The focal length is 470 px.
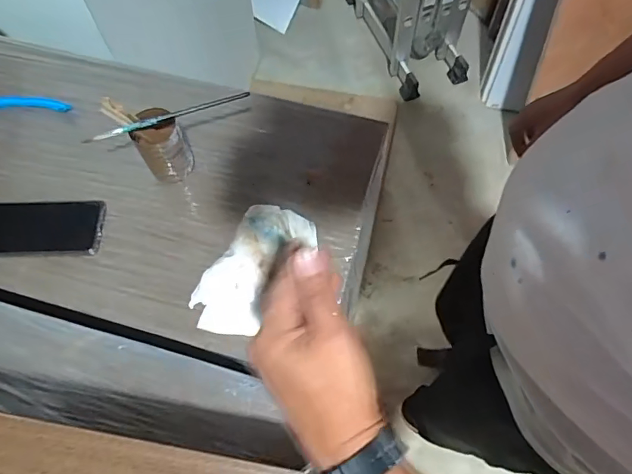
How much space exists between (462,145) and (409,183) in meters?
0.251

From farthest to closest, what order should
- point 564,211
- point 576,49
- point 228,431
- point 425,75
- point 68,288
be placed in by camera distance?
point 425,75, point 576,49, point 68,288, point 228,431, point 564,211

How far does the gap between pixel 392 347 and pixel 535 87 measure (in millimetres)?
873

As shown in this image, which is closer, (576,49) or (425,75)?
(576,49)

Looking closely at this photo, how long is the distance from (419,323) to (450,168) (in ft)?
1.842

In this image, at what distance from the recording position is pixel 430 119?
65.30 inches

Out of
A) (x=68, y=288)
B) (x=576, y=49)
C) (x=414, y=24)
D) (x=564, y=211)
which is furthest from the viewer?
(x=414, y=24)

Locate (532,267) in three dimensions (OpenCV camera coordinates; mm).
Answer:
(146, 21, 316)

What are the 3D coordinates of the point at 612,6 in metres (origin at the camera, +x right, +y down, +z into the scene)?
(0.751, -0.585, 1.188)

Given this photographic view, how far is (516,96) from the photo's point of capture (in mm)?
1640

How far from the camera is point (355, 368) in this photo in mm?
301

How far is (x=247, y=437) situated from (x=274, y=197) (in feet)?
0.996

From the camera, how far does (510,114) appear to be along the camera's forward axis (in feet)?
5.439

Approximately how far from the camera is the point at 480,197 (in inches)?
59.90

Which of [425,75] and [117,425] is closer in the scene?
[117,425]

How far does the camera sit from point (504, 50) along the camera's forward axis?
155.3 cm

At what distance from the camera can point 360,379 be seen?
11.83 inches

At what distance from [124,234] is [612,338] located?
0.556m

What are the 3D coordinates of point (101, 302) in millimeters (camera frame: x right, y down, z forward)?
(-265, 81, 579)

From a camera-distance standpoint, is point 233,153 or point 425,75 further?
point 425,75

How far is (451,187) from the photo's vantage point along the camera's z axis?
1549 mm

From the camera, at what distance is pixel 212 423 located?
496mm

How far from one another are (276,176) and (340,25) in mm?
1443
